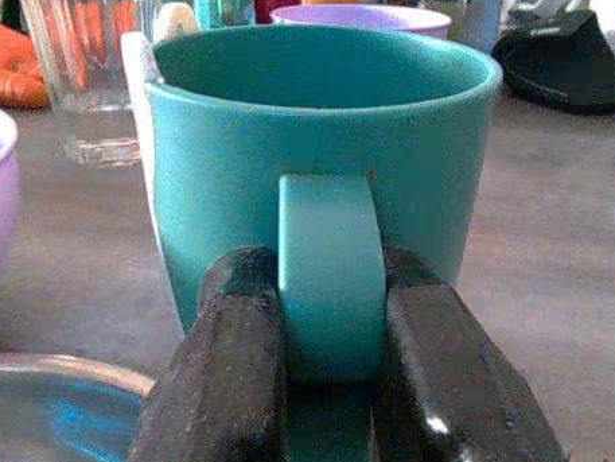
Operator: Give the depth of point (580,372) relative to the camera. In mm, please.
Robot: 177 mm
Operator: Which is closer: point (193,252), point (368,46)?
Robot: point (193,252)
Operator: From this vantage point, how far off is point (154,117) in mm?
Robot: 102 mm
